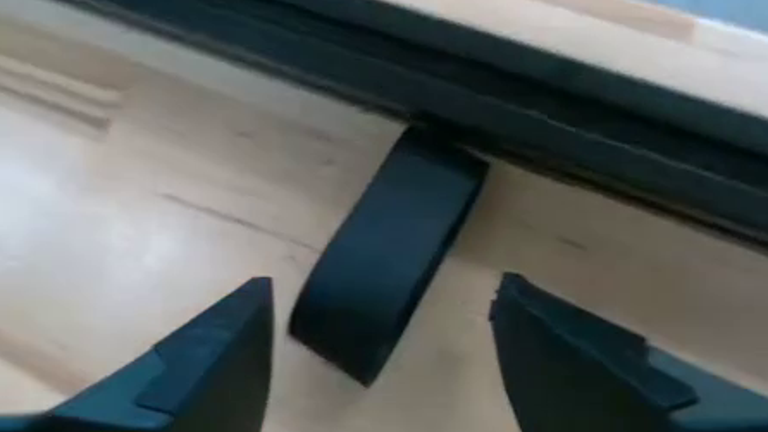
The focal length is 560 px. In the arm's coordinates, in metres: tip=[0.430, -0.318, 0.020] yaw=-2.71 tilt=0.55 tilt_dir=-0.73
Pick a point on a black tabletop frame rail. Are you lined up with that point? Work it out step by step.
Black tabletop frame rail: at (295, 40)
Where the gripper would land: (391, 298)
Gap right in the picture ≈ -0.020 m
Gap up in the picture ≈ 0.054 m
Picture right, in the arm's axes = (cos(yaw), sin(yaw)) = (cos(-2.71), sin(-2.71)) = (-0.908, -0.418)
Picture up, in the arm's axes = (-sin(yaw), cos(yaw)) = (0.418, -0.908)
Move = gap right · picture right + gap up · picture up = -0.020 · (-0.908, -0.418) + 0.054 · (0.418, -0.908) = (0.041, -0.041) m
Target = tip + move = (0.430, -0.318) + (0.041, -0.041) = (0.471, -0.359) m
Distance to move = √(0.041² + (-0.041)²) = 0.058 m
Lined up (within 0.02 m)? 0.058 ≥ 0.02, so no
